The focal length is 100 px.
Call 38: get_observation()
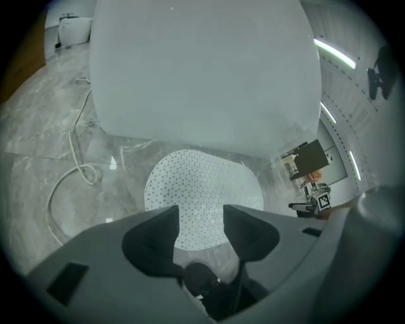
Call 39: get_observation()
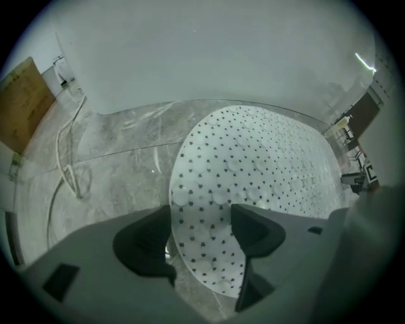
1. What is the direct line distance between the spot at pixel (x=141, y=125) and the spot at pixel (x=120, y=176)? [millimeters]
The distance is about 88 millimetres.
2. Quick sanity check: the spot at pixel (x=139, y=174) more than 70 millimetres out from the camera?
Yes
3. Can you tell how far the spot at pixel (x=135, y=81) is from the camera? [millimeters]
The depth is 134 millimetres.
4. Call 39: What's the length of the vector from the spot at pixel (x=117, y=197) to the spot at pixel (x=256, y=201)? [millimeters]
171 millimetres or so.
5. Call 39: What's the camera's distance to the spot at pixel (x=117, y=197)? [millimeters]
100 millimetres or so.
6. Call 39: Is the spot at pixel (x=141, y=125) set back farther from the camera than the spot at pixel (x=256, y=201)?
Yes
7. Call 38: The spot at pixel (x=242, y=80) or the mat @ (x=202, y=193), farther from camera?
The mat @ (x=202, y=193) is more distant.
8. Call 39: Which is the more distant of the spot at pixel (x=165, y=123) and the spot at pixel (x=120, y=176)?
The spot at pixel (x=165, y=123) is deeper.
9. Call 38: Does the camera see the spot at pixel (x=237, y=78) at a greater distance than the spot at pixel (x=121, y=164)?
No
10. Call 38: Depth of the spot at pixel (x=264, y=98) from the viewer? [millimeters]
Maybe 282 millimetres.
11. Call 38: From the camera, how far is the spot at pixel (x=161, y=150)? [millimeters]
It's 361 millimetres away.
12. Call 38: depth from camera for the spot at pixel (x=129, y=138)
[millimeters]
The camera is 305 millimetres from the spot at pixel (x=129, y=138).
